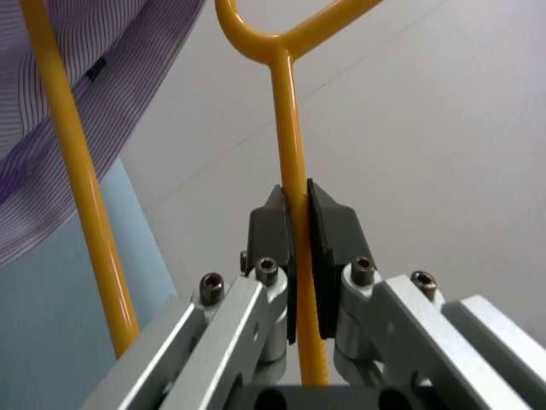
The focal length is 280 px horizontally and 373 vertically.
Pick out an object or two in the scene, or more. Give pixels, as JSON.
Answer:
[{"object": "yellow hanger", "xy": [292, 128]}]

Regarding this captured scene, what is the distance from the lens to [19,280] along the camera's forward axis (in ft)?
1.418

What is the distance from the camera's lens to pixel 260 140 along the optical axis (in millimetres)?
639

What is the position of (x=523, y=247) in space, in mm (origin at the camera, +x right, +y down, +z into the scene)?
(601, 72, 651)

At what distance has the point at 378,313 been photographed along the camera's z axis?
78 millimetres

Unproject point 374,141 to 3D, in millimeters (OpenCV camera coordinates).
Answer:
(246, -117, 656)

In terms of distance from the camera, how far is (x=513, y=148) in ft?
2.243

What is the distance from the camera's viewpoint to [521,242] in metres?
0.652

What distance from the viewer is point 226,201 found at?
0.611 meters

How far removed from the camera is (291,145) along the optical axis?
0.126 m

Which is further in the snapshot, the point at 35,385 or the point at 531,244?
the point at 531,244

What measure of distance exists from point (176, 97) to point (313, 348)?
2.020ft

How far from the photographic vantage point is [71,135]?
126 millimetres

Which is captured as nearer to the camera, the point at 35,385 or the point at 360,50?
the point at 35,385

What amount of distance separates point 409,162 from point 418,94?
13.5cm

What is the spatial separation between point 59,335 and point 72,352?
0.029 m

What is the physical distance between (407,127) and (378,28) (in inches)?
7.96
